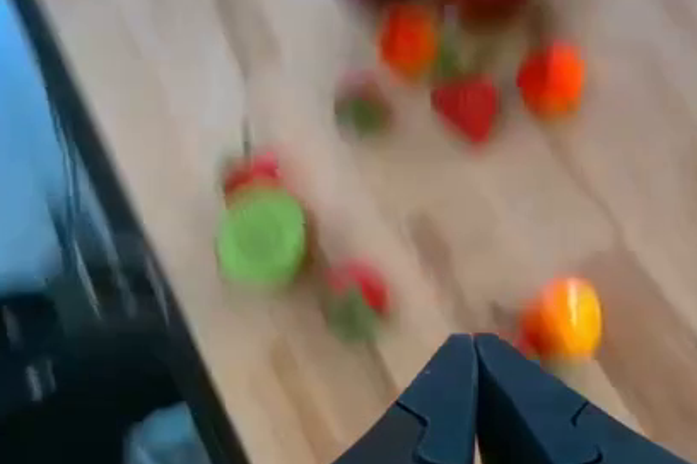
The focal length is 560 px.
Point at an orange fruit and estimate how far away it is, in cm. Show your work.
Position in the image: (566, 316)
Endpoints: (559, 278), (559, 364)
Size in pixels = 364 − 278 = 86 px
True size ≈ 3.6 cm
Distance from the camera = focal length × true size / size in pixels = 560 × 3.6 / 86 = 23.4 cm
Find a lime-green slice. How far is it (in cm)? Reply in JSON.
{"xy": [262, 236], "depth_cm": 26.7}
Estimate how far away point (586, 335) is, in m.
0.23
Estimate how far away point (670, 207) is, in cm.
24.4
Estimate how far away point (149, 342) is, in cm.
31.9
